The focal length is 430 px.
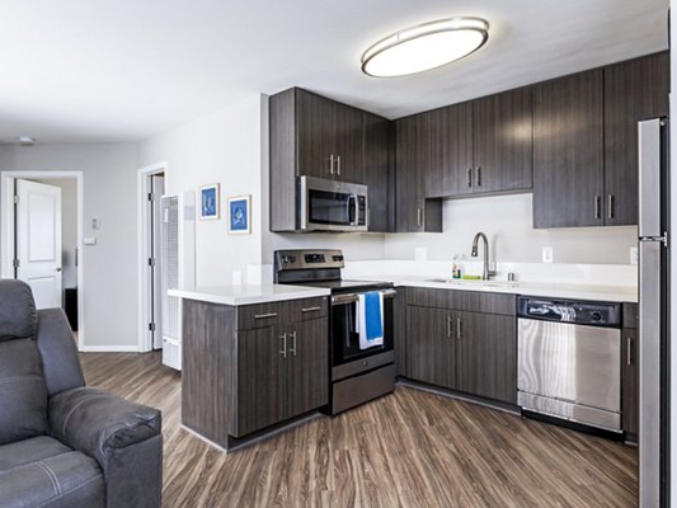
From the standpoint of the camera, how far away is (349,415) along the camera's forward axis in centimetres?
300

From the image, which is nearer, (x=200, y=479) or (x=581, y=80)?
(x=200, y=479)

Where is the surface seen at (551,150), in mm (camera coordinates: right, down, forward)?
(1543, -750, 3152)

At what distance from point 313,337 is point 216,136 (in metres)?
2.07

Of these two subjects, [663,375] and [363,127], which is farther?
[363,127]

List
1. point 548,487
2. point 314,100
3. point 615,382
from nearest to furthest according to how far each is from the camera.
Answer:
point 548,487, point 615,382, point 314,100

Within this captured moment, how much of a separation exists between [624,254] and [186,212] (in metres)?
3.58

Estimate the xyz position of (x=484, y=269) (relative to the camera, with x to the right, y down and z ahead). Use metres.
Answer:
(1.25, 0.14, 3.72)

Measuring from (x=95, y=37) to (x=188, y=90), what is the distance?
2.96 ft

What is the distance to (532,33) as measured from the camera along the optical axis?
247 centimetres

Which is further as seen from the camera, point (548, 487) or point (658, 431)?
point (548, 487)

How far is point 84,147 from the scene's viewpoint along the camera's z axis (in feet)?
15.9

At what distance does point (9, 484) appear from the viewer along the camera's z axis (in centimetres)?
120

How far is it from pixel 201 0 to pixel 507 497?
280cm

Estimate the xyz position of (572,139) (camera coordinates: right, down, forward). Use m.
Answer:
(1.64, -0.81, 3.06)

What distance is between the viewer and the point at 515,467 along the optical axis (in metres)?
2.32

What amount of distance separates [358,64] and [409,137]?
1256 millimetres

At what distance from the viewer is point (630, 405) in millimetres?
2585

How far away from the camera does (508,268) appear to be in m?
3.65

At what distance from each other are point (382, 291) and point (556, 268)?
1.37m

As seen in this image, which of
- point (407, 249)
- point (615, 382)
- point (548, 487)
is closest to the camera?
point (548, 487)

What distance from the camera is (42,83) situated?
3085 mm

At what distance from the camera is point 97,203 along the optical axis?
4.87 metres
